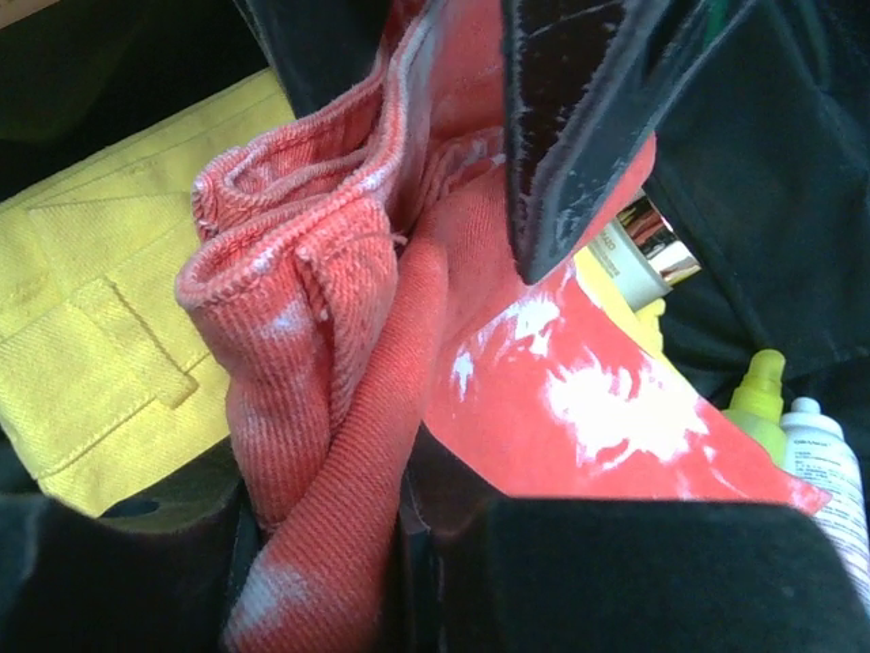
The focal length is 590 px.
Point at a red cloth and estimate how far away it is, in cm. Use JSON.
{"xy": [321, 313], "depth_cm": 8.1}
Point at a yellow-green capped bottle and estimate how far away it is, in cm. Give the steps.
Pixel: (759, 395)
Edges: (729, 406), (782, 406)
Size in pixels = 782 - 729 = 53 px
Actual size ≈ 2.6 cm
Depth = focal length · actual size / size in pixels = 590 · 2.6 / 53 = 28.9 cm
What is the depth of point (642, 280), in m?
0.284
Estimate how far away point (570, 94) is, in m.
0.074
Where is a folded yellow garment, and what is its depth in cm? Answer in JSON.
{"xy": [90, 369], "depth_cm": 17.5}
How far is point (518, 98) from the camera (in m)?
0.080
